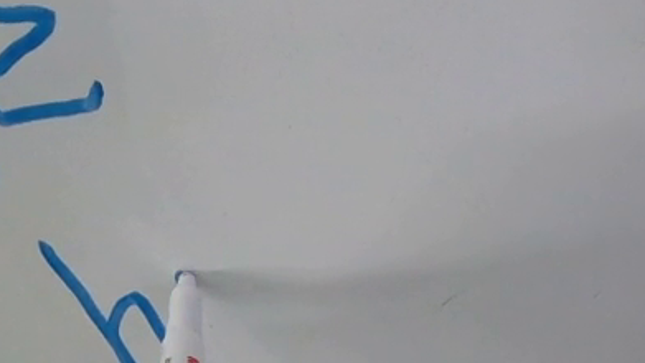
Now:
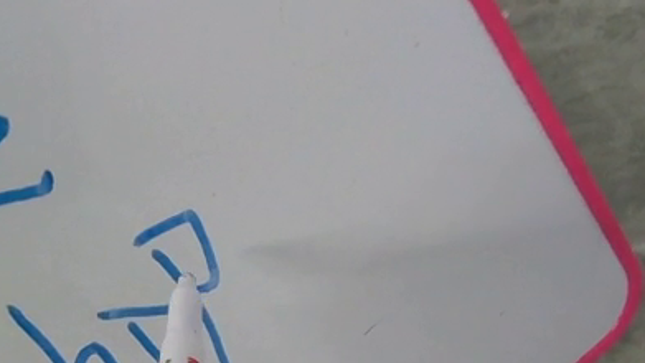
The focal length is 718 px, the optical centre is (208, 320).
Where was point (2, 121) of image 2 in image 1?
[47, 15]
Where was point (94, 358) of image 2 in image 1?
[134, 310]
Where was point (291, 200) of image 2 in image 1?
[378, 141]
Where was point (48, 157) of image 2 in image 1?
[99, 65]
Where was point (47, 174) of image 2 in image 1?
[96, 85]
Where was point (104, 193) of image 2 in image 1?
[162, 115]
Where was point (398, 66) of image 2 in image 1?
out of view
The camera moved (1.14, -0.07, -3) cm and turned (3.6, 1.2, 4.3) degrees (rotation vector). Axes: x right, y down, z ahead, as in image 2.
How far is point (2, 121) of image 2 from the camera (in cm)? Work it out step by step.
Match in image 1: (47, 15)
Lens distortion: small
With the camera's turn undone = (47, 15) rotated by (-3.6, -1.2, -4.3) degrees = (15, 79)
Shift in y = 79 - 121 = -42 px
Pixels from centre = 79 - 320 = -241 px
Depth = (focal length × move down - pixels from centre × move ahead) / shift = (718 × (-0.07) - (-241) × (-3)) / (-42) = (-50.26 - 723) / (-42) = -773.26 / (-42) = 18.4 cm
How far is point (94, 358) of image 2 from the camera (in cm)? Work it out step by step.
Match in image 1: (134, 310)
Lens distortion: small
With the camera's turn undone = (134, 310) rotated by (-3.6, -1.2, -4.3) degrees = (120, 361)
Shift in x = 120 - 94 = 26 px
Pixels from centre = 120 - 208 = -88 px
Depth = (focal length × move right - pixels from centre × move ahead) / shift = (718 × 1.14 - (-88) × (-3)) / 26 = (818.52 - 264) / 26 = 554.52 / 26 = 21.3 cm
